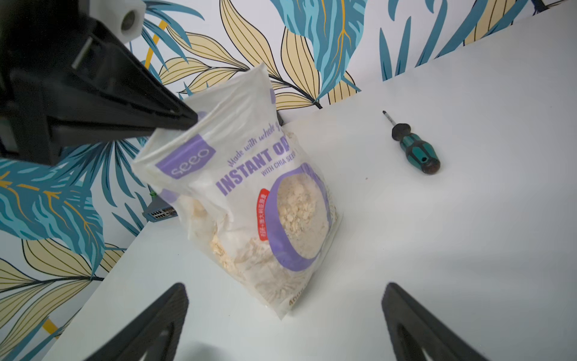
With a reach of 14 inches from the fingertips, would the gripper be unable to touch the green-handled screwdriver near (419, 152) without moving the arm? No
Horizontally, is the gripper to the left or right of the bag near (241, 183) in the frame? Right
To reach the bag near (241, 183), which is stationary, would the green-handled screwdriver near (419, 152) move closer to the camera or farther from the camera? Closer
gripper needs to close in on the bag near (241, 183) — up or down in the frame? Up
